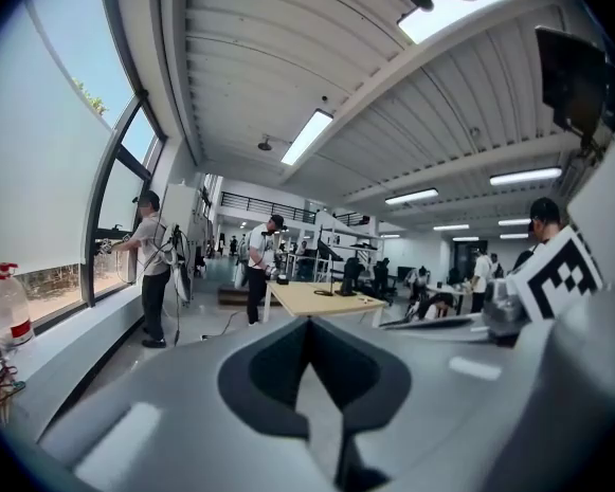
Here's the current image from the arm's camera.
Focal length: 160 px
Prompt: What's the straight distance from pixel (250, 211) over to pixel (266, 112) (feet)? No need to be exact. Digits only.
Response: 10

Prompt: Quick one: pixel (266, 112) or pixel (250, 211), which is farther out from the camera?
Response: pixel (250, 211)

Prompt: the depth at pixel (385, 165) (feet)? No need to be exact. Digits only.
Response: 8

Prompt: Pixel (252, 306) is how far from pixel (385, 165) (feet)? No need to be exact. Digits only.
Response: 10

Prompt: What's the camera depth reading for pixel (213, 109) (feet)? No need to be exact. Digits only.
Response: 5

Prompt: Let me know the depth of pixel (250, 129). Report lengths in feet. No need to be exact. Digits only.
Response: 6

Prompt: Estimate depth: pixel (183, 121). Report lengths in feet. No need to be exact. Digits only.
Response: 5

